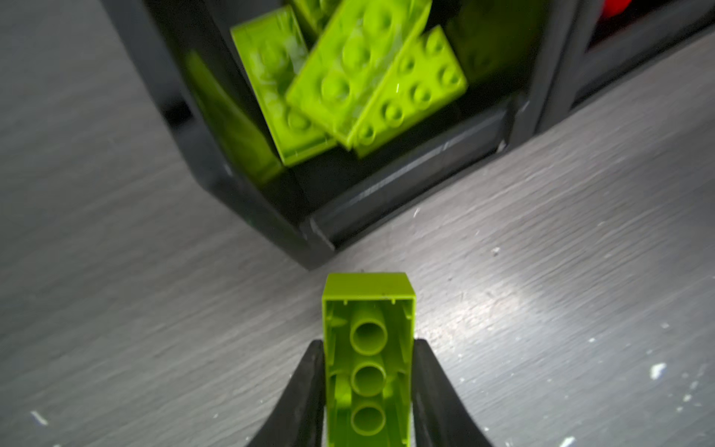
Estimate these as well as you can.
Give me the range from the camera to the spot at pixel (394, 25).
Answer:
Somewhere near 10.4 cm.
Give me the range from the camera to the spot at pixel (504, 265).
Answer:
Somewhere near 15.1 cm.
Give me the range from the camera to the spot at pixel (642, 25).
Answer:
Somewhere near 10.0 cm.
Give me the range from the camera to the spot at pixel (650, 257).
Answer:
Somewhere near 15.7 cm.
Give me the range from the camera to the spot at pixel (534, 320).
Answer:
Somewhere near 15.3 cm.
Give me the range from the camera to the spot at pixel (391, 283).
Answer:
Somewhere near 9.2 cm.
